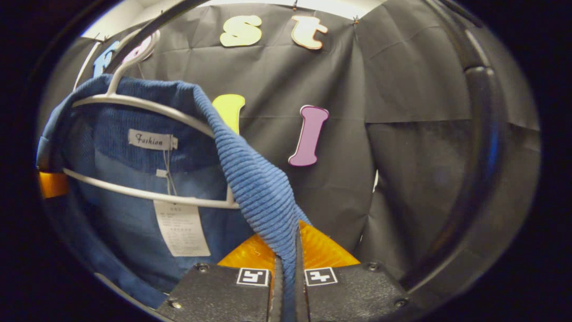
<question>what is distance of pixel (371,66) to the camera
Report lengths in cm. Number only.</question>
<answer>59.2</answer>
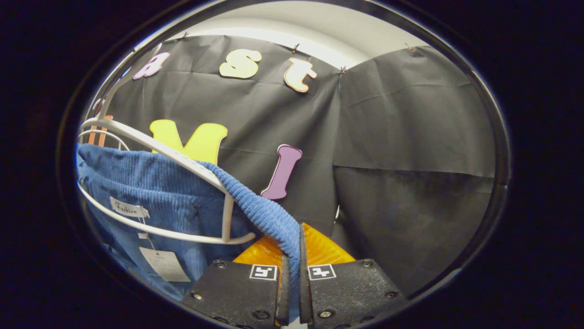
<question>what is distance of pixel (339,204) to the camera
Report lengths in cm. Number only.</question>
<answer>73.3</answer>
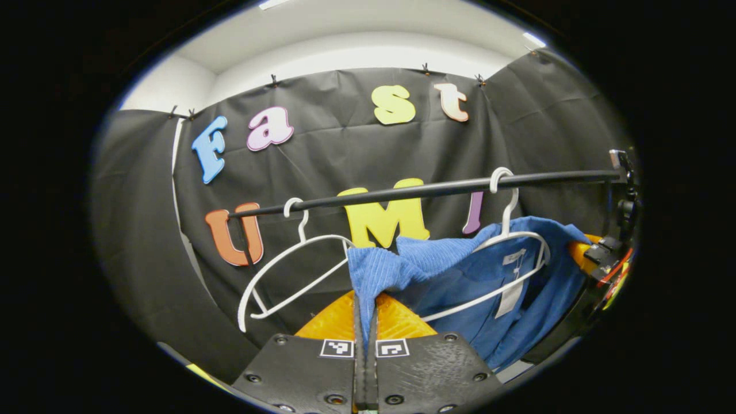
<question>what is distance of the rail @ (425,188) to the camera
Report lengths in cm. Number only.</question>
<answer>21.1</answer>
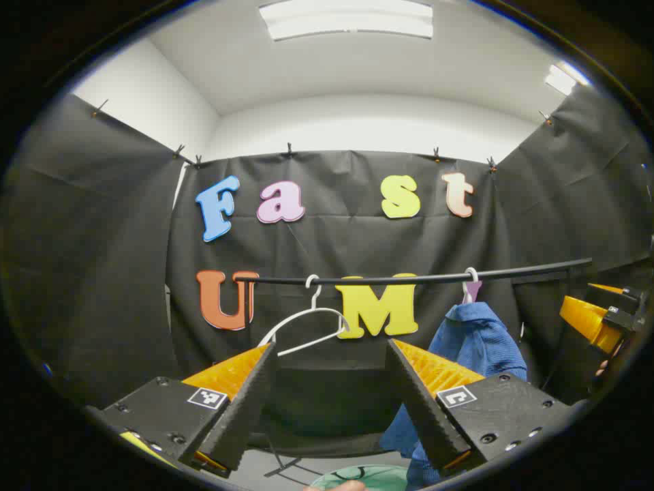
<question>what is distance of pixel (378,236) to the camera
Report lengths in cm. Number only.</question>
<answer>87.9</answer>
